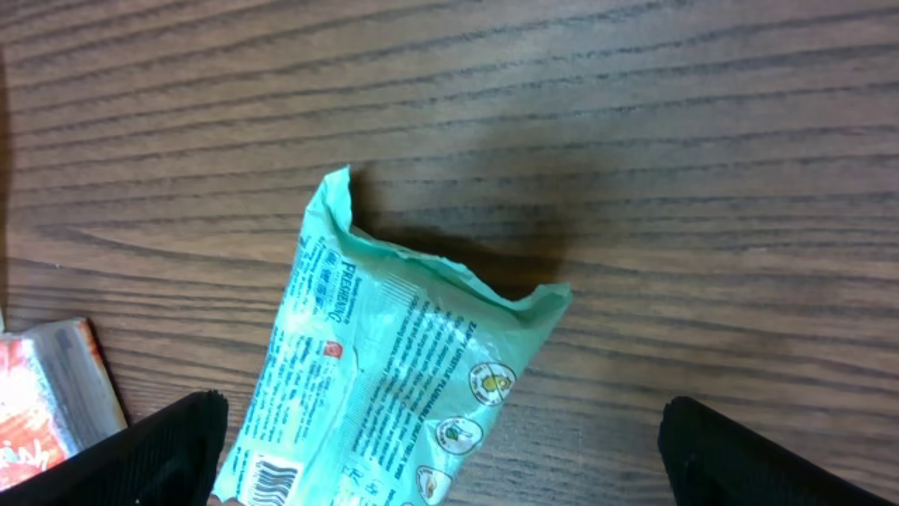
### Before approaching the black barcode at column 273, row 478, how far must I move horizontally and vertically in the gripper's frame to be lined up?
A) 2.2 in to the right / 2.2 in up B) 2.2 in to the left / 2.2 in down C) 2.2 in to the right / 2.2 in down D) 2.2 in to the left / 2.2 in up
B)

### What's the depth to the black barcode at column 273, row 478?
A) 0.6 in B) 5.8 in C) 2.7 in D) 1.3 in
B)

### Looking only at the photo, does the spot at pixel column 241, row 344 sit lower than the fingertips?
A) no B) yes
A)

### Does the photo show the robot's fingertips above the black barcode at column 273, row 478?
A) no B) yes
B)

